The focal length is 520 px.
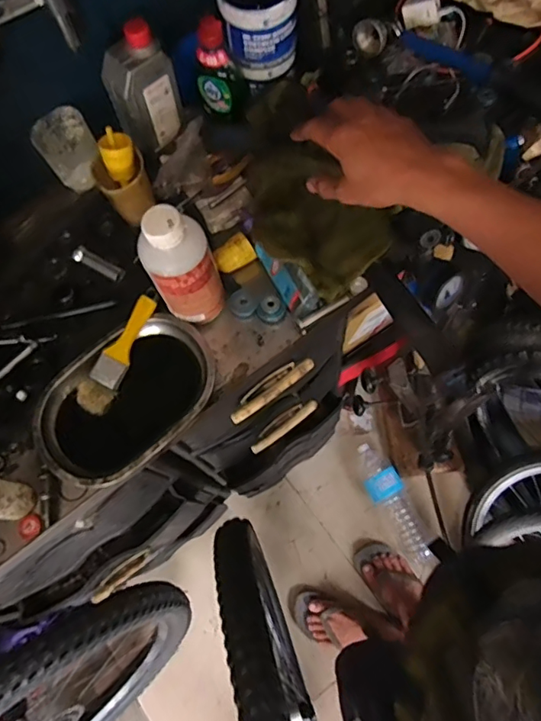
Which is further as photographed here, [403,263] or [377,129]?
[403,263]

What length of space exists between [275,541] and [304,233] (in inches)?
38.38

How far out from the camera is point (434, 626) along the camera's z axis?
21.13 inches

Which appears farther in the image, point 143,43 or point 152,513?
point 152,513

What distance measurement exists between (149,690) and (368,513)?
26.90 inches

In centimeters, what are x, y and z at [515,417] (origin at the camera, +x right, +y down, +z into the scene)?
(66.9, 15.3, 141.1)

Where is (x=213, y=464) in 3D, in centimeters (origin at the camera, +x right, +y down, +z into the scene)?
(-10.7, 19.4, 99.9)

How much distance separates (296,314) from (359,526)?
2.987 feet

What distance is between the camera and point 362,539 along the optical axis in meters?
1.37

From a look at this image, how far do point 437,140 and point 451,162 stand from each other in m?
0.26

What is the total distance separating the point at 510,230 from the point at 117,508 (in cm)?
64.3

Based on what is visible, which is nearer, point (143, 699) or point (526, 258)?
point (526, 258)

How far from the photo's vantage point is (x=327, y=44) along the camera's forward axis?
726mm

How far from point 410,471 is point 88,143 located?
1.06 meters

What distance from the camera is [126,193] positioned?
2.157 feet

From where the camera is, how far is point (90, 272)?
2.289 ft

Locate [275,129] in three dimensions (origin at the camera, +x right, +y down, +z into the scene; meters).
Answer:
(0.008, -0.322, 0.706)

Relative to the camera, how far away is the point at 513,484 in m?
1.25

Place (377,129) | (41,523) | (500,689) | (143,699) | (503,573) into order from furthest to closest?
(143,699)
(41,523)
(503,573)
(377,129)
(500,689)

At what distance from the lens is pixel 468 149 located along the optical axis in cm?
64.0

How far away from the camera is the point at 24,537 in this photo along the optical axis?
1.961 ft

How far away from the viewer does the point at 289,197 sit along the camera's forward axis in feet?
2.10

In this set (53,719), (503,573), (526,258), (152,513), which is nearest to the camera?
(526,258)
